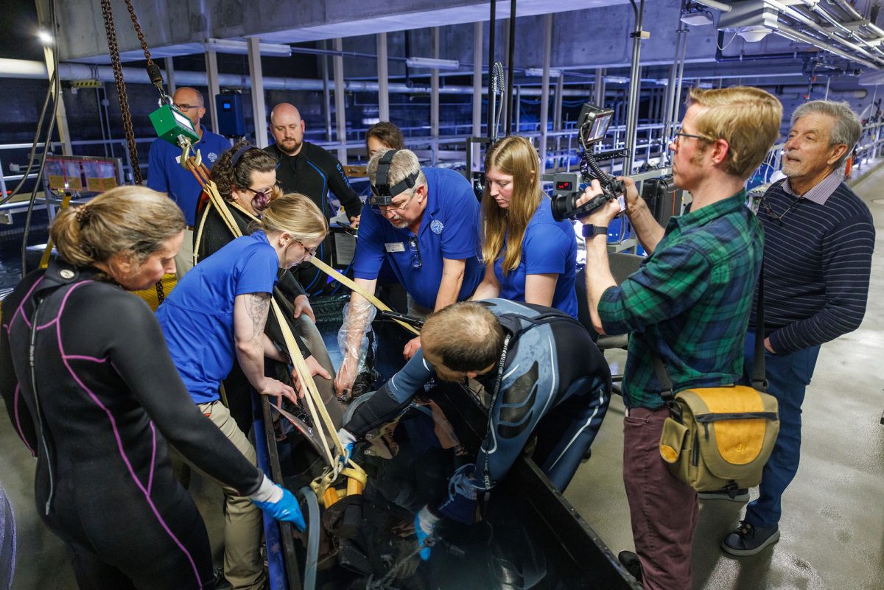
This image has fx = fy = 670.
Quick check: the camera bag @ x=720, y=426 wider than 70cm? Return a boolean. Answer: false
What does the gray sneaker @ x=750, y=540 measure across (centimetres)? Answer: 12
Depth reading at the gray sneaker @ x=750, y=540 (centimetres)? Answer: 227
what depth is the camera bag @ x=720, y=426 at
(Unit: centimetres) Answer: 151
Depth of the blue glove on hand in water @ x=278, y=504 from the viewer (centimetres)? Answer: 153
